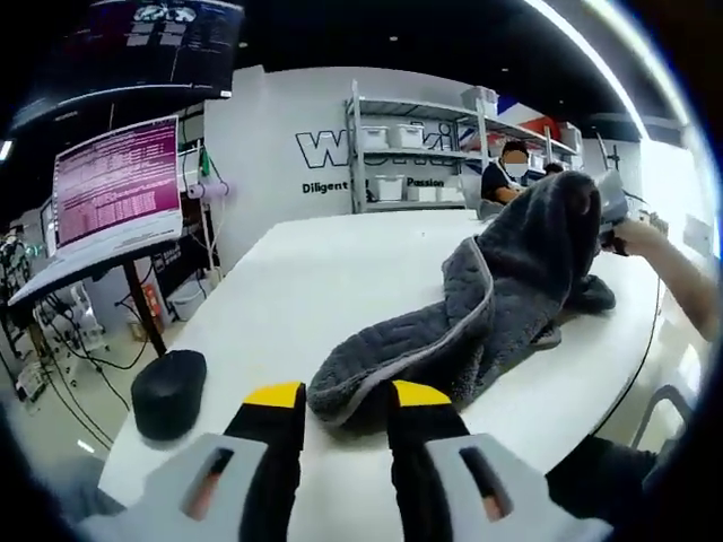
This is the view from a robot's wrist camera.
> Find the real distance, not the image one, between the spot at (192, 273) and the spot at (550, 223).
2.52m
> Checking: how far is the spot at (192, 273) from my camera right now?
1.96m
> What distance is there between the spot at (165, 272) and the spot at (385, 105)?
2.65m
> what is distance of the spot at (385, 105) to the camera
2.05m
